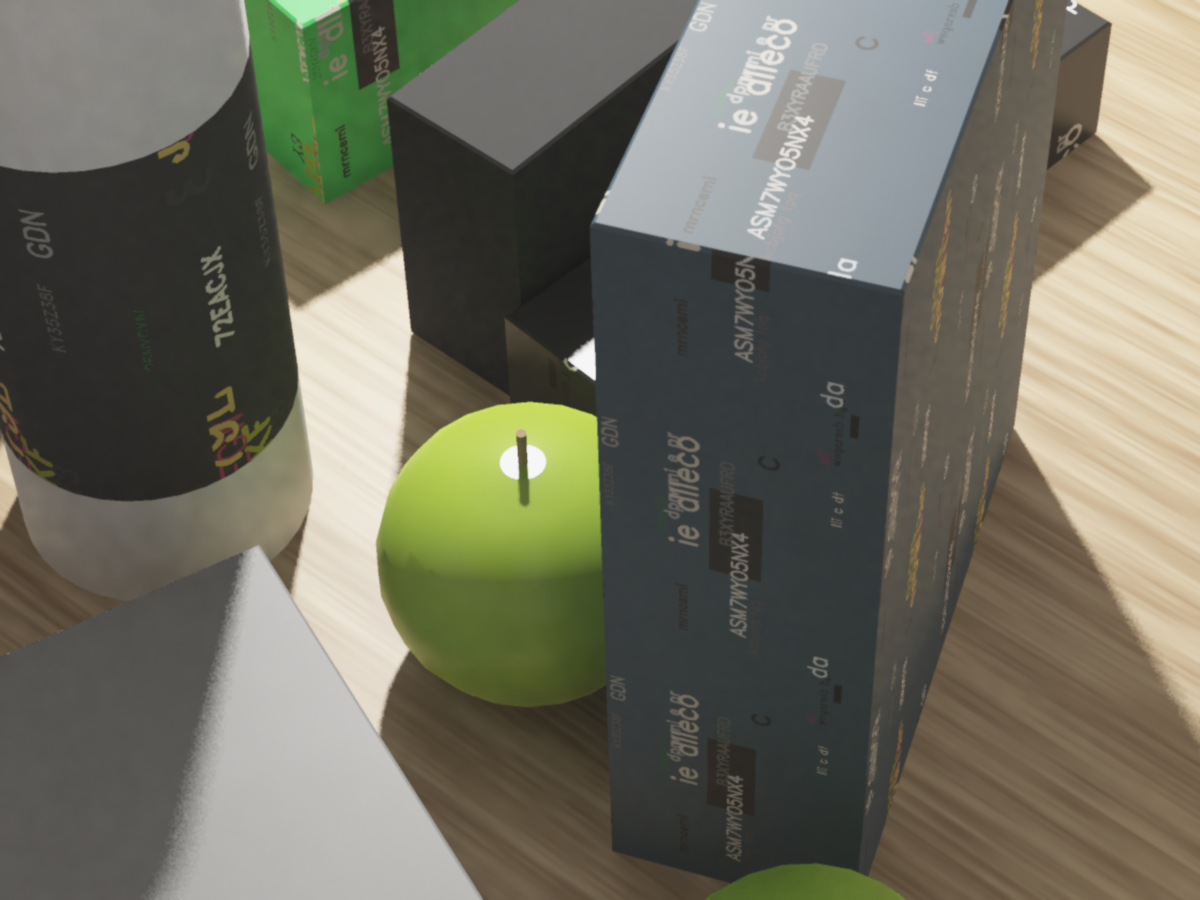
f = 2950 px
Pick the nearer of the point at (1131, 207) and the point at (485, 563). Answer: point at (485, 563)
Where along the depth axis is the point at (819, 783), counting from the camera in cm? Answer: 64.8
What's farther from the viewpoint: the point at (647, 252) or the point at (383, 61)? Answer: point at (383, 61)
